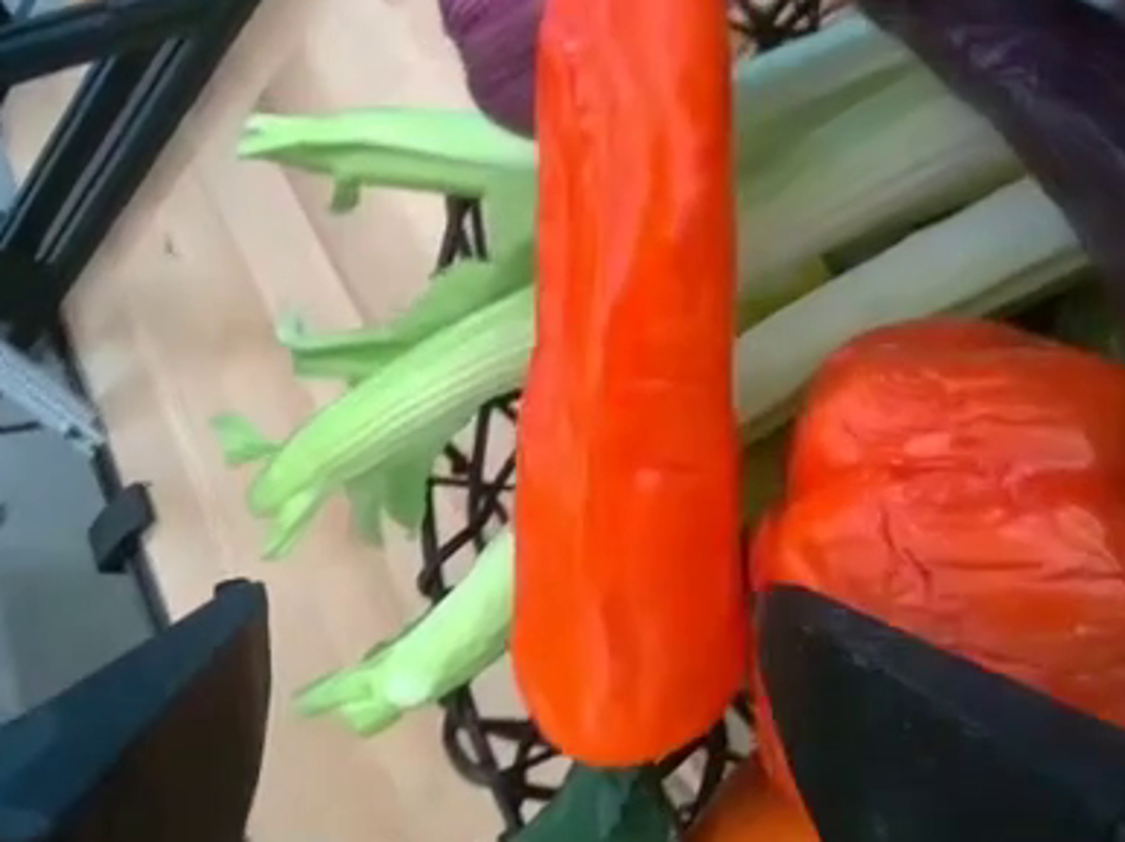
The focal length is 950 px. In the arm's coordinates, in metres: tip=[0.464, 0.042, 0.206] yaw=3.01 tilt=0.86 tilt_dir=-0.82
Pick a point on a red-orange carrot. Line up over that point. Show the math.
Red-orange carrot: pixel (622, 365)
Where the gripper would land: (697, 613)
Offset right in the picture ≈ -0.004 m
Offset up in the picture ≈ 0.036 m
Picture right, in the arm's axes = (cos(yaw), sin(yaw)) = (cos(3.01), sin(3.01)) = (-0.991, 0.131)
Picture up, in the arm's axes = (-sin(yaw), cos(yaw)) = (-0.131, -0.991)
Move = offset right × picture right + offset up × picture up = -0.004 × (-0.991, 0.131) + 0.036 × (-0.131, -0.991) = (-0.001, -0.036) m
Target = tip + move = (0.464, 0.042) + (-0.001, -0.036) = (0.463, 0.006) m
Distance to move = √((-0.001)² + (-0.036)²) = 0.036 m
Lined up before moving (within 0.02 m)? 0.036 ≥ 0.02, so no
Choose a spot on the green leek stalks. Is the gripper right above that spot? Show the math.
Green leek stalks: pixel (392, 423)
Where the gripper would land: (697, 613)
Offset right in the picture ≈ -0.068 m
Offset up in the picture ≈ 0.037 m
Picture right, in the arm's axes = (cos(yaw), sin(yaw)) = (cos(3.01), sin(3.01)) = (-0.991, 0.131)
Picture up, in the arm's axes = (-sin(yaw), cos(yaw)) = (-0.131, -0.991)
Move = offset right × picture right + offset up × picture up = -0.068 × (-0.991, 0.131) + 0.037 × (-0.131, -0.991) = (0.063, -0.046) m
Target = tip + move = (0.464, 0.042) + (0.063, -0.046) = (0.527, -0.004) m
Distance to move = √(0.063² + (-0.046)²) = 0.078 m
Lined up (within 0.02 m)? 0.078 ≥ 0.02, so no
